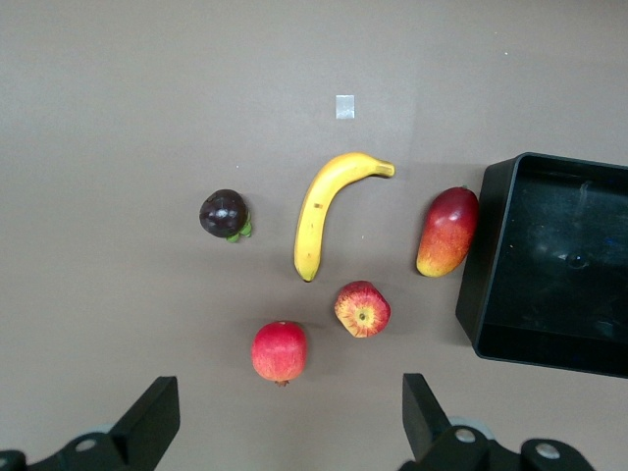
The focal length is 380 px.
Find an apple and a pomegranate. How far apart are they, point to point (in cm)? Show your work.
Apple: pixel (363, 309), depth ≈ 47.8 cm
Pomegranate: pixel (280, 343), depth ≈ 48.4 cm
Gap in the image plane ≈ 11.5 cm
Depth gap = 48.4 - 47.8 = 0.6 cm
Straight-line distance = √(gap in the image plane² + depth gap²) = √(11.5² + 0.6²) = 11.5 cm
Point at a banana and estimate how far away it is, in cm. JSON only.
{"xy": [345, 169], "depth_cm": 47.2}
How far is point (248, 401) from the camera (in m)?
0.56
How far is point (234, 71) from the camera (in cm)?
49.0
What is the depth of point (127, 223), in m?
0.53
